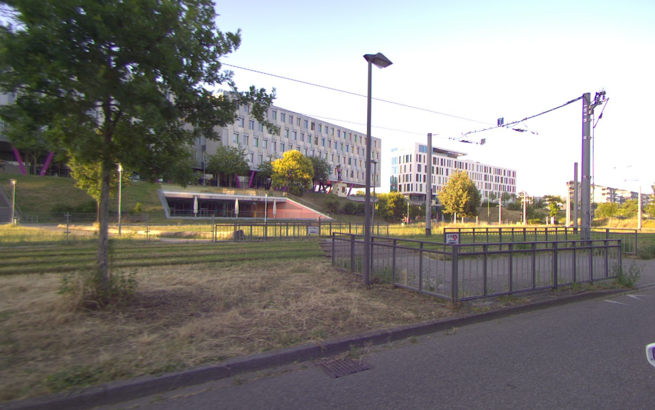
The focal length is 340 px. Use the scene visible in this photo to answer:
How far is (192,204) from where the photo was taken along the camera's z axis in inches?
2157

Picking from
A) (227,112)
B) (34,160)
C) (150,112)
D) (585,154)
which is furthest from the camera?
(34,160)

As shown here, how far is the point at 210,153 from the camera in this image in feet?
225

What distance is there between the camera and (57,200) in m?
41.1

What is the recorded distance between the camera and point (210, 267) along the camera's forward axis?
787 centimetres

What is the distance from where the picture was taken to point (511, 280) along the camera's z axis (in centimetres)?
738

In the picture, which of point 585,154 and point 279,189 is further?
point 279,189

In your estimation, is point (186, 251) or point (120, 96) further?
point (186, 251)

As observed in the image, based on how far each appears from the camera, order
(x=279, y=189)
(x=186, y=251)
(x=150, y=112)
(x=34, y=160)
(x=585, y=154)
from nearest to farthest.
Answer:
1. (x=150, y=112)
2. (x=186, y=251)
3. (x=585, y=154)
4. (x=34, y=160)
5. (x=279, y=189)

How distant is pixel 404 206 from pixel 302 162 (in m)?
23.4

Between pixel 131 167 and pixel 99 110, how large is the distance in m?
1.13

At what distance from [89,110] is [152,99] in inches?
73.0

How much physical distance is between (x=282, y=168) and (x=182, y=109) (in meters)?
62.1

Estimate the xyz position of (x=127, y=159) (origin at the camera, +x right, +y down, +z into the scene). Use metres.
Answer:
(-3.29, -0.71, 5.68)

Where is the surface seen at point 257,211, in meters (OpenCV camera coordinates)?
(-14.32, 1.35, 70.32)

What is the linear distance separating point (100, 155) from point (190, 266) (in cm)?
368

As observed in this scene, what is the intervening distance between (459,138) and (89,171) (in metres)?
30.4

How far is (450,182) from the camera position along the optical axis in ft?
201

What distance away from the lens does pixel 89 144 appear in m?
4.81

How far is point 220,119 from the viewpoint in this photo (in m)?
5.20

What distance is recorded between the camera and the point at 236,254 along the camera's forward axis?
9.93m

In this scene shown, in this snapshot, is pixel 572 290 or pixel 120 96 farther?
pixel 572 290

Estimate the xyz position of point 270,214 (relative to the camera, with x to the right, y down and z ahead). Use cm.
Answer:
(-1149, 186, 6960)
